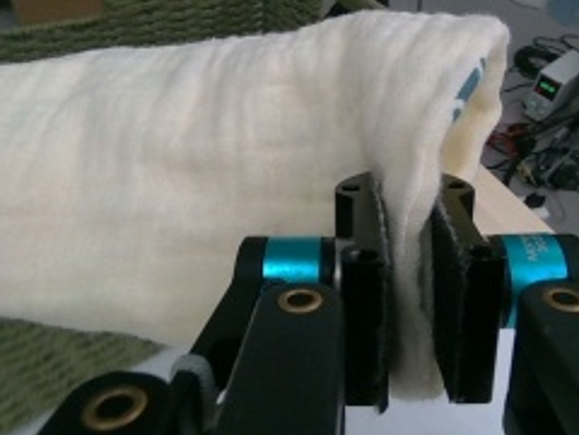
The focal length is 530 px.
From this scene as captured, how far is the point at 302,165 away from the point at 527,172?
1.421 metres

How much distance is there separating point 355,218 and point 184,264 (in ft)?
0.178

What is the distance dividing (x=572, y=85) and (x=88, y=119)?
63.08 inches

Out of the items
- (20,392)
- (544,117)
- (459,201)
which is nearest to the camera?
(459,201)

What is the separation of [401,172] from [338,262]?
0.085 ft

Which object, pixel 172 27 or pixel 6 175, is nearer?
pixel 6 175

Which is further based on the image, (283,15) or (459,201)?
(283,15)

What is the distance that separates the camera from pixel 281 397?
51 mm

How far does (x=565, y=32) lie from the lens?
1.910m

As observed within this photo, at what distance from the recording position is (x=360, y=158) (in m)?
0.114

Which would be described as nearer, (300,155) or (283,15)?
(300,155)

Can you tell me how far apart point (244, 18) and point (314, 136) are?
1.353 feet

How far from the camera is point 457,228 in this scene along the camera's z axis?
80 mm

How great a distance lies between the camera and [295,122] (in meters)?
0.116

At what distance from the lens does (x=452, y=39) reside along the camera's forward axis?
0.106 m

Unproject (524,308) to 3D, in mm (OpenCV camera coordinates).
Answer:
(30, 12, 65)

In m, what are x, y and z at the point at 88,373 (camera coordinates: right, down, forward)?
(-0.102, 0.080, 0.284)

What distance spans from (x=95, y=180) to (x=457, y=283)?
0.086 metres

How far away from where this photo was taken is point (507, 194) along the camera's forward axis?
1.429ft

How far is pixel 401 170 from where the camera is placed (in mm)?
96

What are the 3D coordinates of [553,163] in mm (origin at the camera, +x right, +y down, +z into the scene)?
(729, -150, 1374)

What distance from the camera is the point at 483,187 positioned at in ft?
1.439

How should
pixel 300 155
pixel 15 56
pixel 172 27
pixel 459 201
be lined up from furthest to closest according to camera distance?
pixel 172 27 > pixel 15 56 > pixel 300 155 > pixel 459 201
